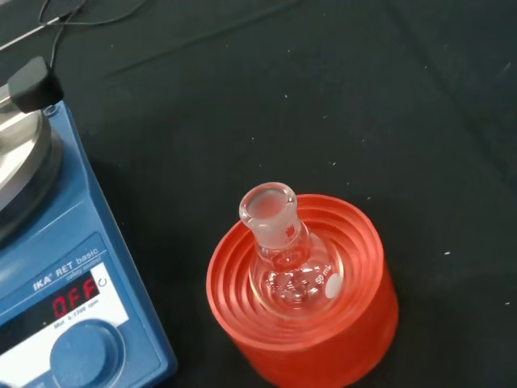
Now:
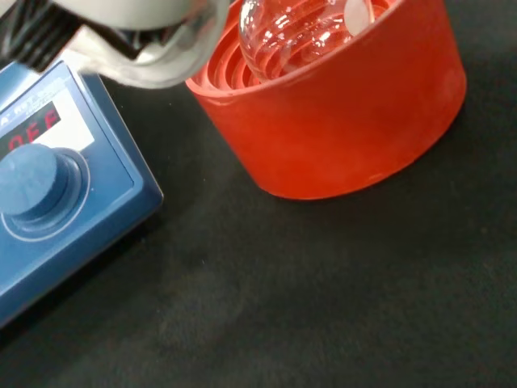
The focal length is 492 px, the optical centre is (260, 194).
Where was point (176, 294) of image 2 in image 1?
out of view
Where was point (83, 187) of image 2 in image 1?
[120, 360]
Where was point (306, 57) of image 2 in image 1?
[297, 305]
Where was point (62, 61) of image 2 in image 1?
[97, 233]
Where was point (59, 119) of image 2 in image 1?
[98, 292]
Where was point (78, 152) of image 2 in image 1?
[116, 328]
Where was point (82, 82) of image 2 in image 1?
[117, 260]
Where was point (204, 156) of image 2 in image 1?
[203, 314]
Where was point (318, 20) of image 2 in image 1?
[307, 283]
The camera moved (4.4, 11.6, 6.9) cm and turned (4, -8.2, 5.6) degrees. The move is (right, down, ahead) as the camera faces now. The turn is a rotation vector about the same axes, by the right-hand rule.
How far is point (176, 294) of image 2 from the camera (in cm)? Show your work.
Same point in image 1: out of view, so can't triangulate
Depth by eye ≈ 18.2 cm
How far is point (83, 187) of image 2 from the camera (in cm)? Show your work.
Same point in image 1: (120, 360)
Lens distortion: small
With the camera's turn undone = (120, 360) rotated by (-4, 8.2, -5.6) degrees = (209, 404)
Parallax in y = 404 − 187 = 217 px
Pixels from centre = 404 − 194 = 210 px
Depth = (focal length × move down − pixels from centre × move ahead) / parallax = (492 × 11.6 − 210 × 6.9) / 217 = (5707.2 − 1449) / 217 = 4258.2 / 217 = 19.6 cm
